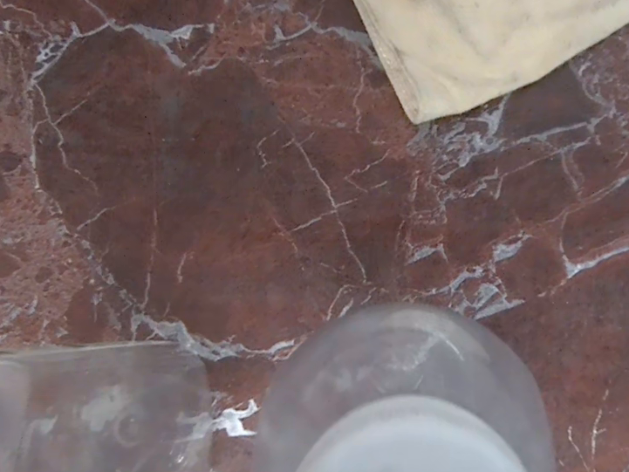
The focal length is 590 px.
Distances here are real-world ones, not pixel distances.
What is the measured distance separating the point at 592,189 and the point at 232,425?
0.575 feet

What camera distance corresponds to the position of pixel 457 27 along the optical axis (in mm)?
247

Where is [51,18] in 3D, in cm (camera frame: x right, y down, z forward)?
(-11.4, -9.0, 28.0)

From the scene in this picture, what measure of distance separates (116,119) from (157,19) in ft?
0.149

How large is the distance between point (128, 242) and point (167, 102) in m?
0.059

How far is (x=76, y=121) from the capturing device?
27.1 cm

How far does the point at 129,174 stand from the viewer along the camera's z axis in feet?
0.870

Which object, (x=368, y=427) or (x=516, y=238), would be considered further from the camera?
(x=516, y=238)

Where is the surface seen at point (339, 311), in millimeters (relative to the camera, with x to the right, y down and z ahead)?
(12, 29, 246)

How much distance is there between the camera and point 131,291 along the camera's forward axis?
25.8cm

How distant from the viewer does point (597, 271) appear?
0.234 m

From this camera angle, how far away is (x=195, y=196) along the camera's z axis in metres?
0.260

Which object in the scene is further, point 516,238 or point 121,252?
point 121,252

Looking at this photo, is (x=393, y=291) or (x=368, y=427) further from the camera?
(x=393, y=291)

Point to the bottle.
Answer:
[383,352]

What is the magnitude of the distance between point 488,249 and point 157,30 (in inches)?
6.74

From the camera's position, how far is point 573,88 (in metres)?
0.245

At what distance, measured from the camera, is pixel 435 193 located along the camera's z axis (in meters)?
0.247
